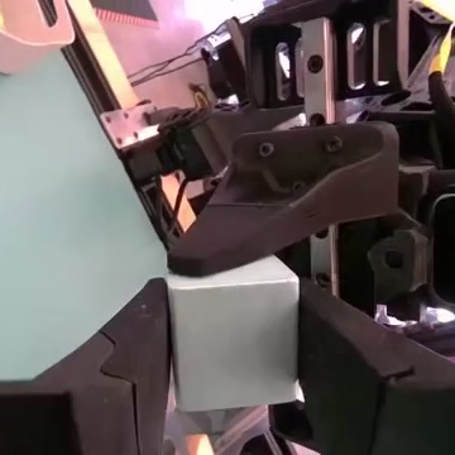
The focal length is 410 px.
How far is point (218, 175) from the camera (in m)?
0.529
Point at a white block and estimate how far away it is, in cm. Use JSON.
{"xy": [233, 307], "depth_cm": 9.0}
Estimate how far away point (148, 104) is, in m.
0.654
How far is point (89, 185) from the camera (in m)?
0.481
